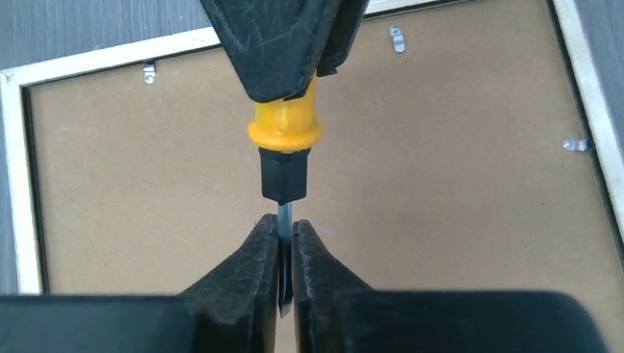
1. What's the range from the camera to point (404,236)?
301 millimeters
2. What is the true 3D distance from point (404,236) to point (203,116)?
173 millimeters
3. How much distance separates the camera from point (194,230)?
303 millimeters
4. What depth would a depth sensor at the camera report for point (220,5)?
82 millimeters
